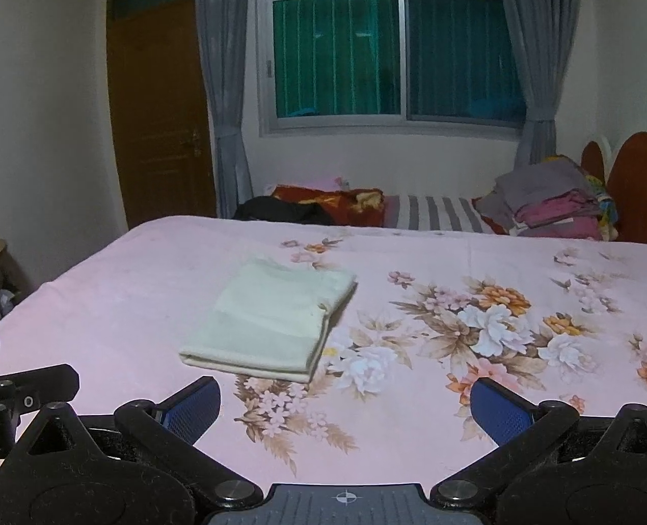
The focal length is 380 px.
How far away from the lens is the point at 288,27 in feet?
6.529

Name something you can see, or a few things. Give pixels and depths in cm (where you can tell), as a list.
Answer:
- pink floral-printed bed (448, 445): 34.7 cm
- folded cream cloth rectangle (270, 320)

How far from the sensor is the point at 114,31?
2.032m

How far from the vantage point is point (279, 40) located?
6.671ft

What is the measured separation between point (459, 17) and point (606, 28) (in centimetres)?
88.8

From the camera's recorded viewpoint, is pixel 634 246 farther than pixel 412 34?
No

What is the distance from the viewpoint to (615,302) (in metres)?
0.571

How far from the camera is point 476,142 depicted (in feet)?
6.658

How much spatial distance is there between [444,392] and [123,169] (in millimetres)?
2710

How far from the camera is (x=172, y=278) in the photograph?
2.372ft

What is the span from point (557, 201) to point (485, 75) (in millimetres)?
934

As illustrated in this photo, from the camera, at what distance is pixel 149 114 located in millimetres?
2249

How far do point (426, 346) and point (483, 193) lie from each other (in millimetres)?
1878

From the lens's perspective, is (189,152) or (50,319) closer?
(50,319)

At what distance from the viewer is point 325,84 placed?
6.915ft

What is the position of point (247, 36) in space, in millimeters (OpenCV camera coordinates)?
(-473, -1378, 1988)

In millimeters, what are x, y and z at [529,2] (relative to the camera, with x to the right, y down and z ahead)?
(1109, -1498, 1528)

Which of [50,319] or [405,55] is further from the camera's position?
[405,55]
